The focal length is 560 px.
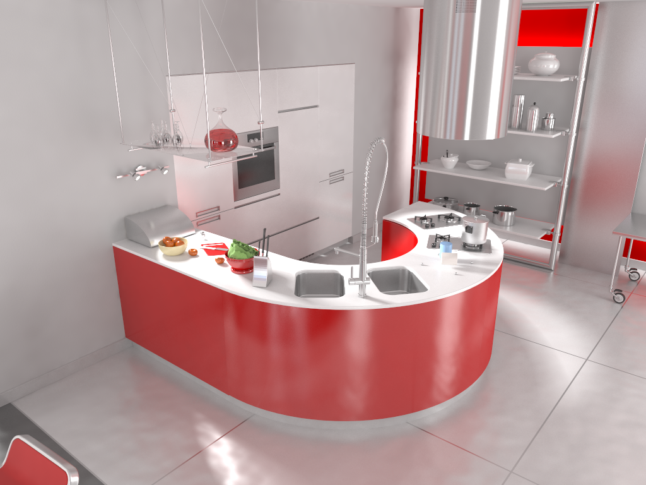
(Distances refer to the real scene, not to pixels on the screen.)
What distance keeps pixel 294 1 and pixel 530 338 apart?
3.56 m

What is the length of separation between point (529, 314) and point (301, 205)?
242 centimetres

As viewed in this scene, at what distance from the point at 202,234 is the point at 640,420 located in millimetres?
3221

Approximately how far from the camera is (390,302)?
322 cm

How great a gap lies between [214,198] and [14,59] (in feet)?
6.11

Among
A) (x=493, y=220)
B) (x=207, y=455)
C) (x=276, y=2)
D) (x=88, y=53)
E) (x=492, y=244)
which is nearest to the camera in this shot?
(x=207, y=455)

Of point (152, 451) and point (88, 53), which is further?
point (88, 53)

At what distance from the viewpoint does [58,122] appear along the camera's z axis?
3628 mm

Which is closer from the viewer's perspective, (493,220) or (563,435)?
(563,435)

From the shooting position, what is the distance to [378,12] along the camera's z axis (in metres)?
6.04

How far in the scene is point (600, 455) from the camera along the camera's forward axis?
3302 millimetres

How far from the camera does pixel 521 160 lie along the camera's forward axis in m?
5.77

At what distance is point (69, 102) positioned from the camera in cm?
365

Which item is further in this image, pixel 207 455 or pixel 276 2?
pixel 276 2

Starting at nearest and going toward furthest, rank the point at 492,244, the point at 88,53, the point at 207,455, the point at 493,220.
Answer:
the point at 207,455
the point at 88,53
the point at 492,244
the point at 493,220

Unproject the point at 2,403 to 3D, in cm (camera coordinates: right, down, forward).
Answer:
(-214, 107, 373)

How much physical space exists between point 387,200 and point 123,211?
12.2ft

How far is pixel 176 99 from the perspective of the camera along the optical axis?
4289 mm

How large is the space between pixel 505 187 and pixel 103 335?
4.44m

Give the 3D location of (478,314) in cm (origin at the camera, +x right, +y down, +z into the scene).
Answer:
(100, 47, 360)

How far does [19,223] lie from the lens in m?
3.57

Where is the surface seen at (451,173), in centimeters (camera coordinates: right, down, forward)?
(138, -74, 602)

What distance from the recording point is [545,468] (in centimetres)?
320
